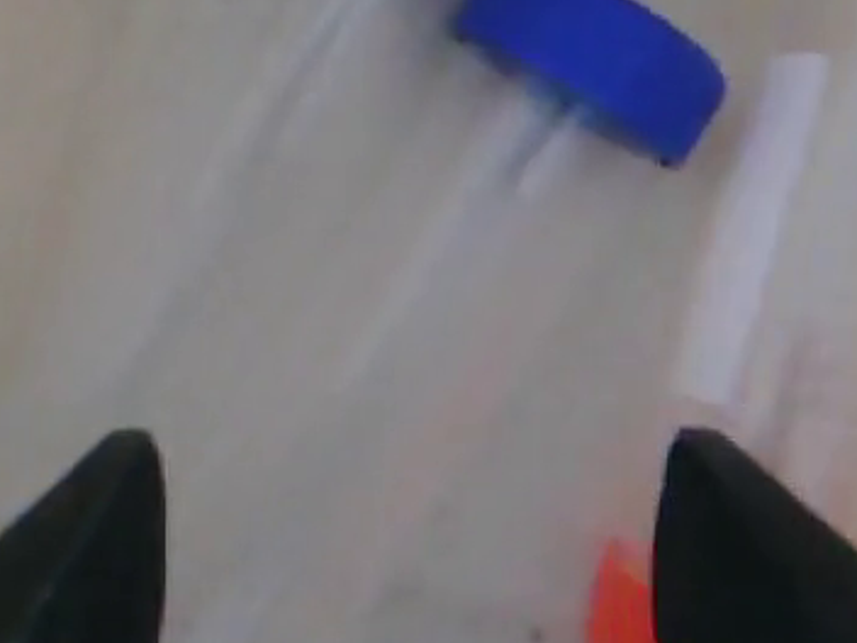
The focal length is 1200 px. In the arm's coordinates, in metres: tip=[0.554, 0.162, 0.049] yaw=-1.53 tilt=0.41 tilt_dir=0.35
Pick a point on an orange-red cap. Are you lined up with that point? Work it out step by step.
Orange-red cap: pixel (624, 627)
Going straight down, the gripper lands at: (452, 441)
Error right in the picture ≈ 0.023 m
Error up in the picture ≈ -0.024 m
Picture right, in the arm's axes = (cos(yaw), sin(yaw)) = (cos(-1.53), sin(-1.53)) = (0.041, -0.999)
Picture up, in the arm's axes = (-sin(yaw), cos(yaw)) = (0.999, 0.041)
Move = error right * picture right + error up * picture up = 0.023 * (0.041, -0.999) + (-0.024) * (0.999, 0.041) = (-0.023, -0.024) m
Target = tip + move = (0.554, 0.162) + (-0.023, -0.024) = (0.531, 0.138) m
Distance to move = sqrt((-0.023)^2 + (-0.024)^2) = 0.033 m
Lined up (within 0.02 m)? 0.033 >= 0.02, so no
